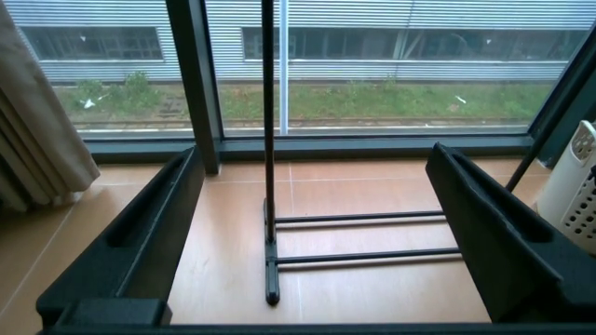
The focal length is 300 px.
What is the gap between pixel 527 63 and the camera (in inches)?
51.81

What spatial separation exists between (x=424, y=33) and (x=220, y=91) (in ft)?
2.897

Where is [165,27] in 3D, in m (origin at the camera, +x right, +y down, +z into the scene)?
(-0.485, -0.527, 1.129)

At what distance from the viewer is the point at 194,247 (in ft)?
3.151

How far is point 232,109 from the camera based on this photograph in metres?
1.390

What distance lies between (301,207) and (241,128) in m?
0.543

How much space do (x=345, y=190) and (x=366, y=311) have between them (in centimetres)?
48.4

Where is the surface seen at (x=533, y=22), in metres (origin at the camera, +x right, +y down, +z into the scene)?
(0.958, -0.585, 1.204)

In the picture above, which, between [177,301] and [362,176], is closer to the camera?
[177,301]

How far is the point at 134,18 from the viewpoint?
1.113 m

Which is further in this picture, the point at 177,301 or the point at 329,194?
the point at 329,194

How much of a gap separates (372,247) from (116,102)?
122.6 centimetres

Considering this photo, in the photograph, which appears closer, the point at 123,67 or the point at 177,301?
the point at 177,301

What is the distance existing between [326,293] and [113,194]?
2.999 ft

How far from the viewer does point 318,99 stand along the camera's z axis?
1386mm

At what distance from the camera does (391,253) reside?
94.7cm

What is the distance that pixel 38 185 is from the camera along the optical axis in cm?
108.5

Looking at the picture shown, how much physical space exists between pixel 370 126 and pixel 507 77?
642mm

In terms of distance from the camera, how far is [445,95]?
4.634ft

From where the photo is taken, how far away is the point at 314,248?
3.207 feet

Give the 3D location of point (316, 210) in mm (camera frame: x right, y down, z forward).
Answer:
(77, 155, 1108)
